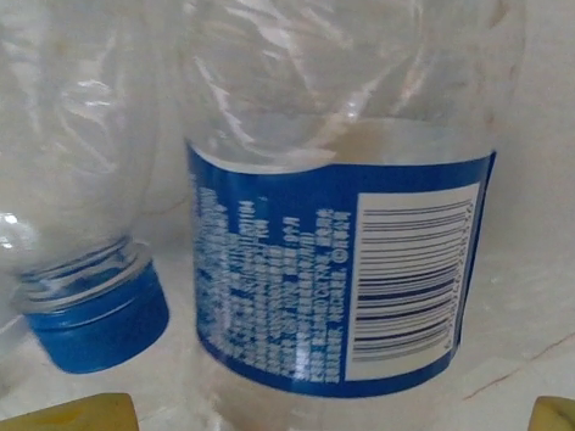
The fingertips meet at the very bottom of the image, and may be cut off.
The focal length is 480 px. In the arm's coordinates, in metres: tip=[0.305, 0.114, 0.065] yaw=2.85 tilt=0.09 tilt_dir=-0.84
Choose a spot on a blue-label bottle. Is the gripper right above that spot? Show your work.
Blue-label bottle: at (329, 272)
Spot straight below the gripper: (333, 418)
Offset right in the picture ≈ 0.000 m
Offset up in the picture ≈ 0.034 m
Picture right, in the arm's axes = (cos(yaw), sin(yaw)) = (cos(2.85), sin(2.85)) = (-0.958, 0.287)
Picture up, in the arm's axes = (-sin(yaw), cos(yaw)) = (-0.287, -0.958)
Move = offset right · picture right + offset up · picture up = 0.000 · (-0.958, 0.287) + 0.034 · (-0.287, -0.958) = (-0.010, -0.033) m
Target = tip + move = (0.305, 0.114) + (-0.010, -0.033) = (0.295, 0.081) m
Distance to move = √((-0.010)² + (-0.033)²) = 0.034 m
Lined up (within 0.02 m)? 0.034 ≥ 0.02, so no
